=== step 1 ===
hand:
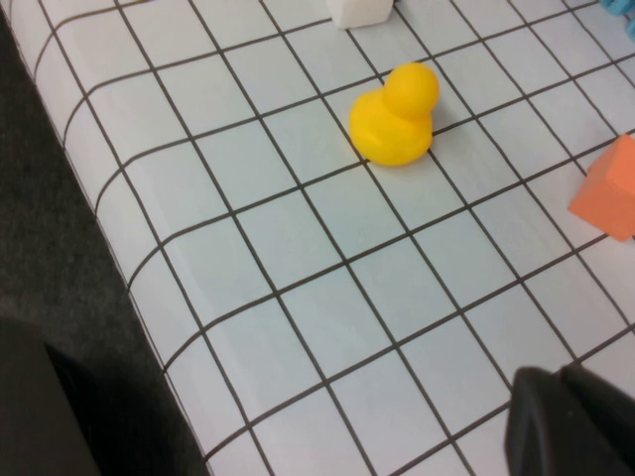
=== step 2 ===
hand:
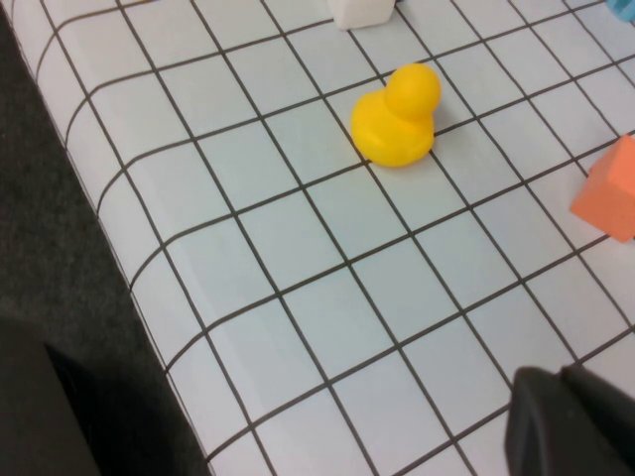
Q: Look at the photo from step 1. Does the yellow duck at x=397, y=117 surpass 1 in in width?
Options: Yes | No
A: Yes
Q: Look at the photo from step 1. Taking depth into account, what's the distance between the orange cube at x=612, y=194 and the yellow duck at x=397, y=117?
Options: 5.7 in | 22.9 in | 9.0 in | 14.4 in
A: 5.7 in
